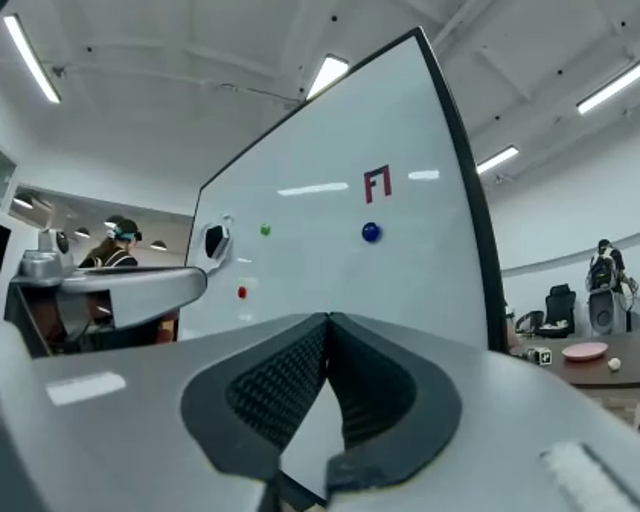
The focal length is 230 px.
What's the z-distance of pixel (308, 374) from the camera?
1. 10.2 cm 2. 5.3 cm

1.

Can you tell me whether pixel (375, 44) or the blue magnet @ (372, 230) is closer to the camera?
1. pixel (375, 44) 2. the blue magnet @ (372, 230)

2.

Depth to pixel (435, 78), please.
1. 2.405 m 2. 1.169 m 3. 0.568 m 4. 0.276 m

4.

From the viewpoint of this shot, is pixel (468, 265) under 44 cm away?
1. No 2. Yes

2.

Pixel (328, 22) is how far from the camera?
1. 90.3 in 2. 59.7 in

2.

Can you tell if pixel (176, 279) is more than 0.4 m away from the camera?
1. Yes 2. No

2.

